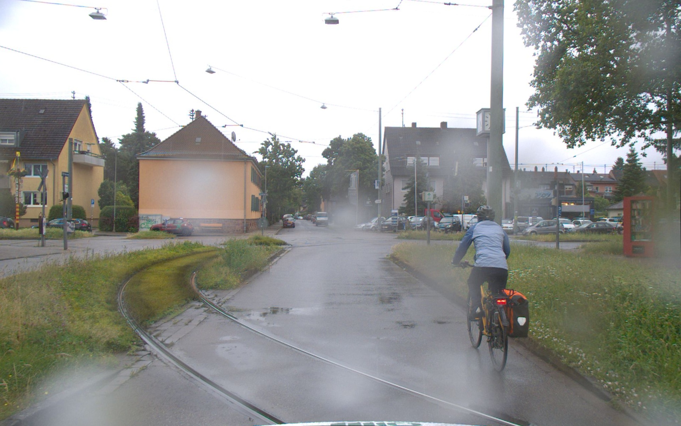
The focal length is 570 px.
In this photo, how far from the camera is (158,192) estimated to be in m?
53.7

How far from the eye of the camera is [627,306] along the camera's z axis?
690 centimetres

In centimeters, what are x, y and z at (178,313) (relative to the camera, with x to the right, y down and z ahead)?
(-261, 154, 892)

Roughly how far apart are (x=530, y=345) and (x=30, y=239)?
4009 cm

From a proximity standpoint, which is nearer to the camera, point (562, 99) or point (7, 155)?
point (562, 99)

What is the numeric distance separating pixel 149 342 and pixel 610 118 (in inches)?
965

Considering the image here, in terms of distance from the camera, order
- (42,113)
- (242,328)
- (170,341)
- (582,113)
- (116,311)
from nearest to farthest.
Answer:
(170,341) < (242,328) < (116,311) < (582,113) < (42,113)

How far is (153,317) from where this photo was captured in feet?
27.2

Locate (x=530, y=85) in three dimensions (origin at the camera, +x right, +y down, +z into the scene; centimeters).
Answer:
(775, -498, 2405)

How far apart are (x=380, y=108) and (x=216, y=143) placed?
16.5 m

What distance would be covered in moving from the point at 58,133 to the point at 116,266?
5064 centimetres

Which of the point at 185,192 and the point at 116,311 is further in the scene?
the point at 185,192

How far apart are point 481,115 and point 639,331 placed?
1414cm

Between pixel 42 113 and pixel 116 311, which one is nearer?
pixel 116 311

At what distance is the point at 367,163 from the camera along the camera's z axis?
72046mm

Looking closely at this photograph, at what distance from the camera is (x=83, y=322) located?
6.89 metres

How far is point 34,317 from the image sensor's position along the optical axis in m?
6.36

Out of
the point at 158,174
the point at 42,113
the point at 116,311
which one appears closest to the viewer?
the point at 116,311

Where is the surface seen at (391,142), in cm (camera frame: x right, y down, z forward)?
(627, -885, 7987)

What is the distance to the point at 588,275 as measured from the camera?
10.7m

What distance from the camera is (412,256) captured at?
1953 centimetres

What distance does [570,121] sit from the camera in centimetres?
2456

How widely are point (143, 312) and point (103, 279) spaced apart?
417 centimetres
